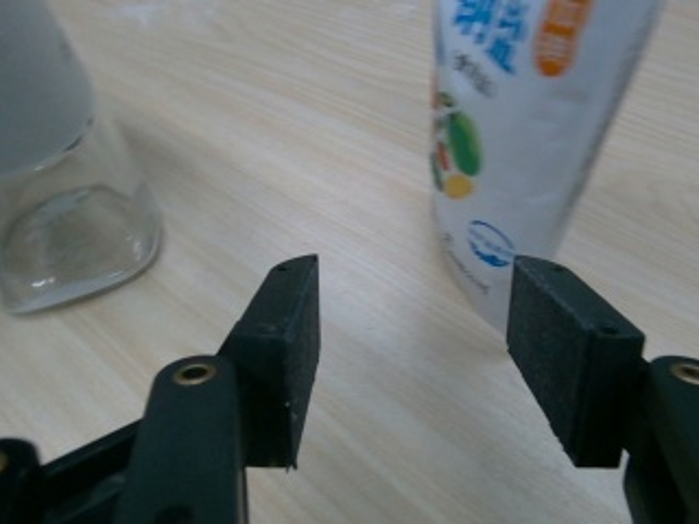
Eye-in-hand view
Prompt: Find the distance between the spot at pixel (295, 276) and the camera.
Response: 9.4 centimetres.

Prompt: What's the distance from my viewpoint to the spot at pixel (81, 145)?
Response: 15.5 centimetres.

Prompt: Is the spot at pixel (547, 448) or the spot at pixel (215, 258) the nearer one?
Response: The spot at pixel (547, 448).

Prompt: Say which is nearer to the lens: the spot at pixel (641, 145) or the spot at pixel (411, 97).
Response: The spot at pixel (641, 145).

